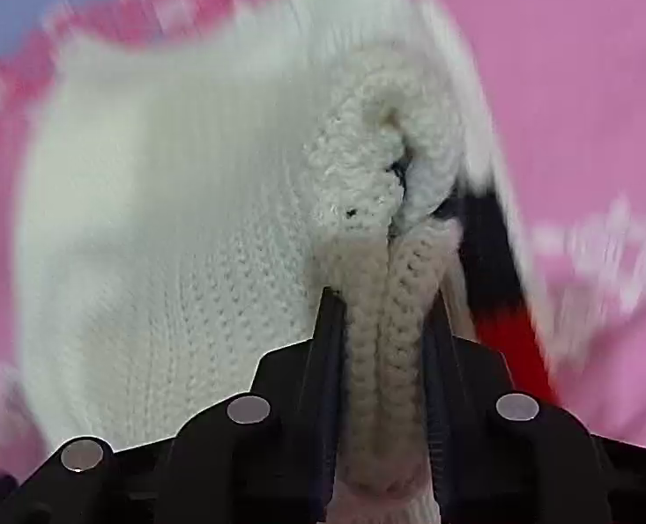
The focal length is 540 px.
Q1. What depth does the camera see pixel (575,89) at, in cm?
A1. About 24.1 centimeters.

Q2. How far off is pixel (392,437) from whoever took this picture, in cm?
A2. About 11.3 centimeters.

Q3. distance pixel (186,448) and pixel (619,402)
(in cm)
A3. About 20.7 centimeters.

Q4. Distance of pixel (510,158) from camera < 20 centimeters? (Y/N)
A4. N.

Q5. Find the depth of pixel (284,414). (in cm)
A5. About 8.8 centimeters.

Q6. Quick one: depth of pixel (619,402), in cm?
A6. About 21.4 centimeters.

